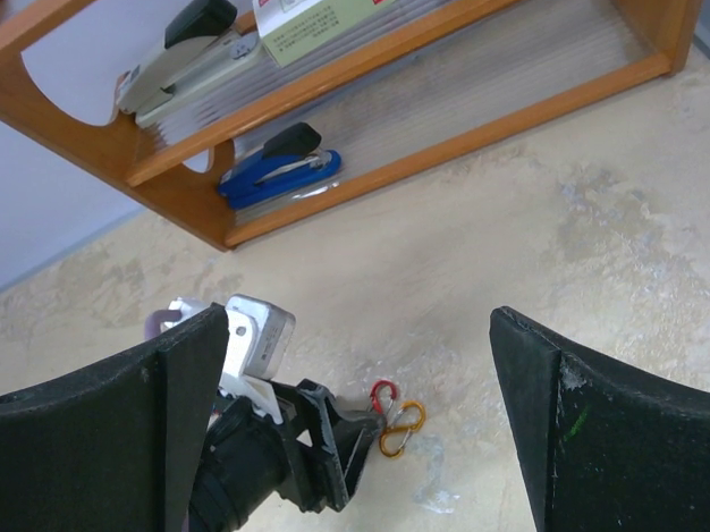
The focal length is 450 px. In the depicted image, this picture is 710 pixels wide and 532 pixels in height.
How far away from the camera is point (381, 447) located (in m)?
0.373

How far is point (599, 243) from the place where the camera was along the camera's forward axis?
36.3 centimetres

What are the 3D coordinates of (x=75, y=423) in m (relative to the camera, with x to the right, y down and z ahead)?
(-0.045, 0.025, 0.071)

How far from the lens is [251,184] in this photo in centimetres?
52.2

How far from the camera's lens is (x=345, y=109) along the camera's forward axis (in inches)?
21.61

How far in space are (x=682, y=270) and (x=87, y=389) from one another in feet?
1.271

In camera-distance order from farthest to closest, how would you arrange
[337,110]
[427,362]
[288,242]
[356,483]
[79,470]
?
1. [337,110]
2. [288,242]
3. [427,362]
4. [356,483]
5. [79,470]

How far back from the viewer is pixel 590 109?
1.352ft

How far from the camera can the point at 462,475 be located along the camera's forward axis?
34.1 centimetres

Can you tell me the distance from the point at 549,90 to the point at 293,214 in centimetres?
29.0

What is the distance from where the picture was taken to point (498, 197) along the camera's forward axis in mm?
418

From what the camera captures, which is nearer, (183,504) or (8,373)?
(183,504)

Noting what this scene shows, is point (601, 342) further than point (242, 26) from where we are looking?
No

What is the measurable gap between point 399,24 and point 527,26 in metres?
0.214

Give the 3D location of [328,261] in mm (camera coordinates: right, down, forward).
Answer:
(-28, -5, 474)

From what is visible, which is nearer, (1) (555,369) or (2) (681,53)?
(1) (555,369)

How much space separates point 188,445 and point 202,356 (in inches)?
0.92

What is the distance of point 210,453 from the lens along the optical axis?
261 millimetres

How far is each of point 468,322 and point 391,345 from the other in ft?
0.239

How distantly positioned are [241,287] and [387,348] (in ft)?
0.651

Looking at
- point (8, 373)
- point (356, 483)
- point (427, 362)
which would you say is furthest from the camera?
point (8, 373)

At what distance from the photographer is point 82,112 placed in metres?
0.540

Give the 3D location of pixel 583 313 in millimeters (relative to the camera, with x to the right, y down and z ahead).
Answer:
(181, 38, 348)
